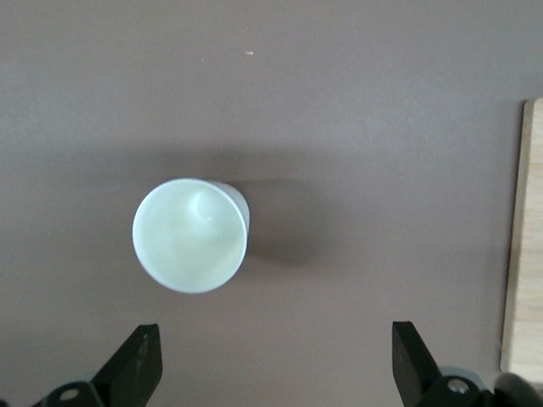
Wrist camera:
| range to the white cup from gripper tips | 19.0 centimetres |
